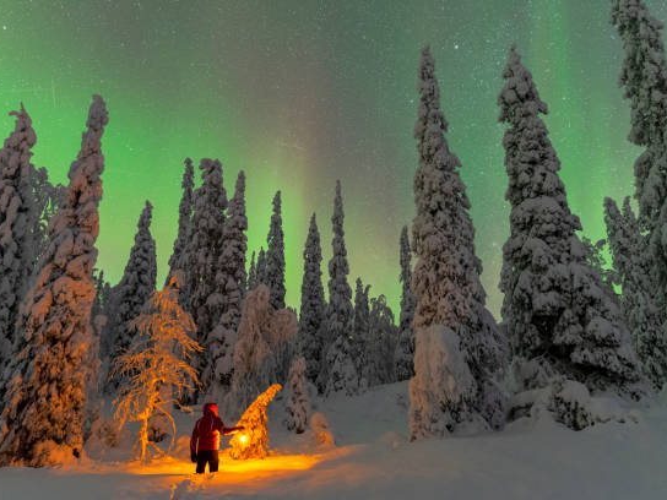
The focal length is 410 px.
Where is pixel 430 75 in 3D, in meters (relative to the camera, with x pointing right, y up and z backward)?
(4.57, 8.23, -19.37)

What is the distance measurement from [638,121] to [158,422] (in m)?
25.2

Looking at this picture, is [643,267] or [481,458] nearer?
[481,458]

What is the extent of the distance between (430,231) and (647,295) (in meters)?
22.5

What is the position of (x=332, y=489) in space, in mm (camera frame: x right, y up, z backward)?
(-18, -4210, -7160)

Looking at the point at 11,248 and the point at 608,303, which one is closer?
the point at 608,303

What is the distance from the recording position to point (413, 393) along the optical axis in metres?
13.0

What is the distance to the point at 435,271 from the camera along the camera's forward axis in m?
16.5

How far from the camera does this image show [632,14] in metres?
18.4

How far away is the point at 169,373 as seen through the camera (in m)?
13.5

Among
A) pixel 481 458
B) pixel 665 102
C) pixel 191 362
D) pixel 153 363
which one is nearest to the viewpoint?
pixel 481 458

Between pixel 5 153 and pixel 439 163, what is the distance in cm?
1962

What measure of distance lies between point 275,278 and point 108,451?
26147 millimetres

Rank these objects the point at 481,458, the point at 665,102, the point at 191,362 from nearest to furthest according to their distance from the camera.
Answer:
the point at 481,458
the point at 665,102
the point at 191,362

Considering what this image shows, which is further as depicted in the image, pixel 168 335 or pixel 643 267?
pixel 643 267

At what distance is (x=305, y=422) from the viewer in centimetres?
2288

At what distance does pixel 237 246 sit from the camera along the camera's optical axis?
102ft

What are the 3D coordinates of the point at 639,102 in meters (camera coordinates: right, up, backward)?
(13.01, 6.29, -17.86)

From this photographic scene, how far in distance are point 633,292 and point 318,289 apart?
25.8m

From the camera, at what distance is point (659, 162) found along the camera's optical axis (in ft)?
54.9

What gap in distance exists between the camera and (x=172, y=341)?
15.0 m

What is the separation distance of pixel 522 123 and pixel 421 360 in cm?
1149

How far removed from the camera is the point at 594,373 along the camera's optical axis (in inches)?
581
